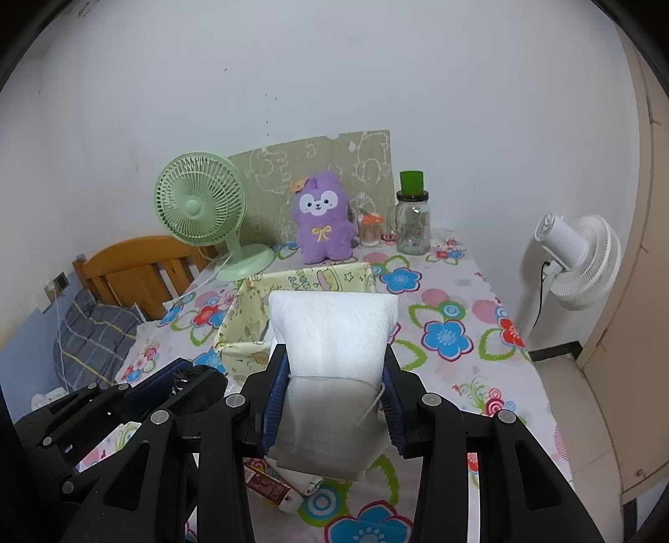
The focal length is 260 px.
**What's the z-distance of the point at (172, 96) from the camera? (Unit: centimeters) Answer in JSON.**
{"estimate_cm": 48.4}

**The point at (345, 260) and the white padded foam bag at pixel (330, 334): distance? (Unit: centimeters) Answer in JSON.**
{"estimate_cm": 49.7}

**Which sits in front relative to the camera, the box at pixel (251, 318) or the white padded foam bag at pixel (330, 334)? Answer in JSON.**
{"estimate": "white padded foam bag"}

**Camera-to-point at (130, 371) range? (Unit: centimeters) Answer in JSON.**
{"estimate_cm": 37.2}

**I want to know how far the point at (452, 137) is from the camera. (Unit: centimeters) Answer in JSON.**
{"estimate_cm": 52.3}

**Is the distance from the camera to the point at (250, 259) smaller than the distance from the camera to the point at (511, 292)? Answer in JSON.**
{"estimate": true}

